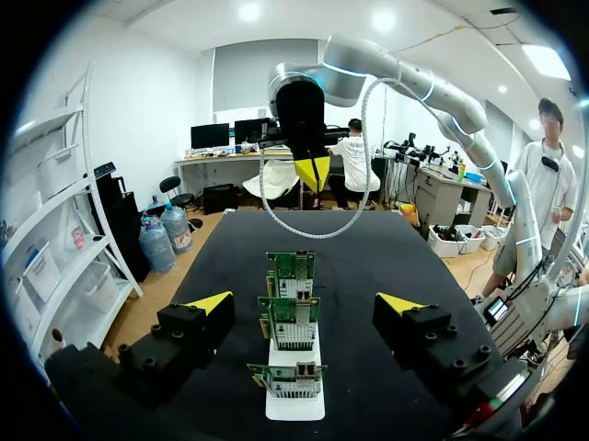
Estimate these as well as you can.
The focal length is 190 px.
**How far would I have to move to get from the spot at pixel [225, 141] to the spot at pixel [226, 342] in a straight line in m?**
Approximately 2.90 meters.

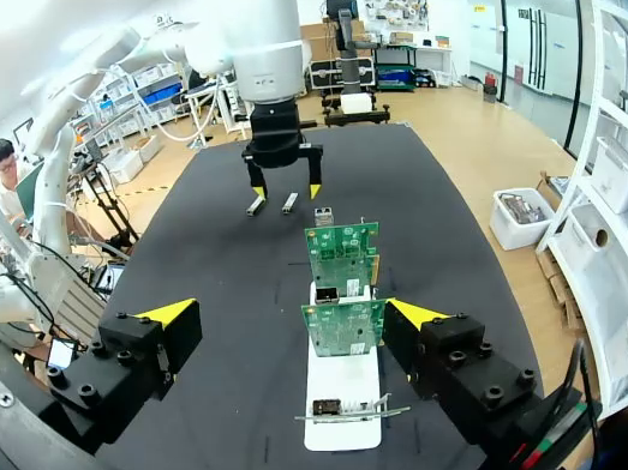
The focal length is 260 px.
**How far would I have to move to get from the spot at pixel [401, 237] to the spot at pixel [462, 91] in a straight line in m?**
Approximately 3.94 meters.

